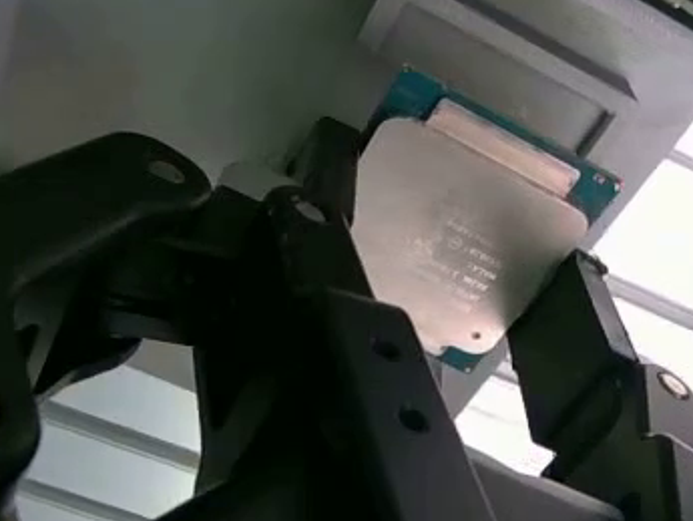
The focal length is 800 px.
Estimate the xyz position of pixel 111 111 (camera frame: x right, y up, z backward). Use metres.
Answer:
(-0.053, 0.034, -0.185)

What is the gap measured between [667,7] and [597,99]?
25 millimetres

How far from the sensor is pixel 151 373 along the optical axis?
0.231 metres

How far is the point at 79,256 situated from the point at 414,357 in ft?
0.125

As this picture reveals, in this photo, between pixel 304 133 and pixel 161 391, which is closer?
pixel 304 133

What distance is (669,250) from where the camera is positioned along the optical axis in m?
0.198

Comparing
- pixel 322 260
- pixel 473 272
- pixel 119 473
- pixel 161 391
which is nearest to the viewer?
pixel 322 260

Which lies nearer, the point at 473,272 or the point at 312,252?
the point at 312,252

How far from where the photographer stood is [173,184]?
4.15 inches

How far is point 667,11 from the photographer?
138mm

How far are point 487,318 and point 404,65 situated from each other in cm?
5.3

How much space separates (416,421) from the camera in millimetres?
79

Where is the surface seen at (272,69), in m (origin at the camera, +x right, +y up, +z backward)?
(-0.016, 0.042, -0.175)

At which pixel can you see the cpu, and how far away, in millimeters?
(467, 236), 141 millimeters

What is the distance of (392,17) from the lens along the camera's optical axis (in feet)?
0.504

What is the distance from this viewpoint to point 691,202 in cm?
19.0

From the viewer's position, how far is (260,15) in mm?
169
